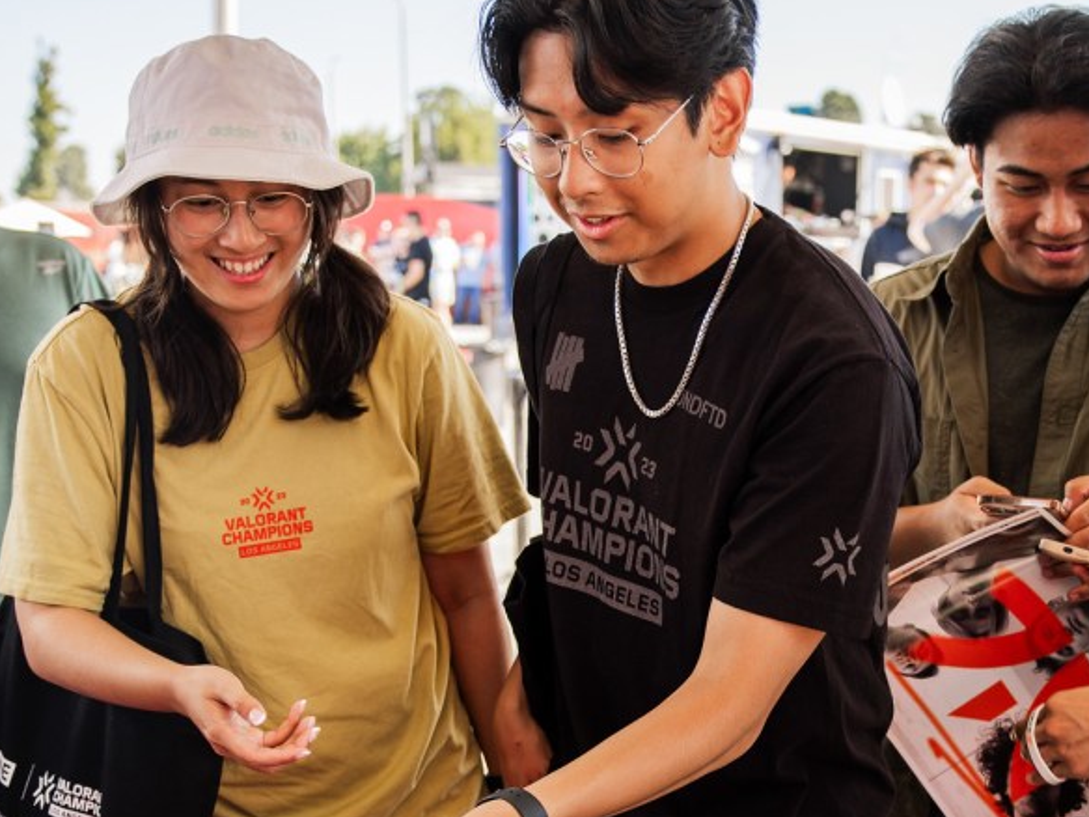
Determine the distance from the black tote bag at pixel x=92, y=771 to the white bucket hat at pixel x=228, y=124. I get 0.66m.
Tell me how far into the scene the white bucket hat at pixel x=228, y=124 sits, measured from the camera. Estimated at 2.41m.
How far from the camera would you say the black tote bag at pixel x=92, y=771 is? 2.36m or so.
